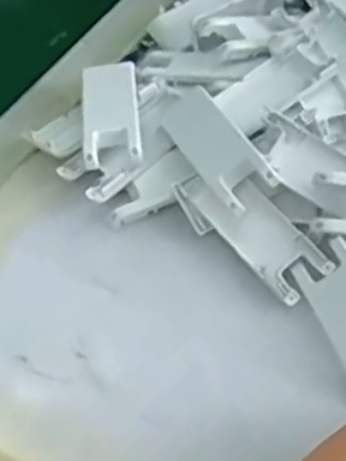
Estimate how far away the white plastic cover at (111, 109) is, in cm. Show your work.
Endpoints: (90, 67), (98, 168)
Physical size ≈ 7.2 cm
Apparent size = √((98 − 90)² + (168 − 67)²) = 101 px
Focal length ≈ 780 px
Distance = focal length × physical size / apparent size = 780 × 7.2 / 101 = 55.6 cm
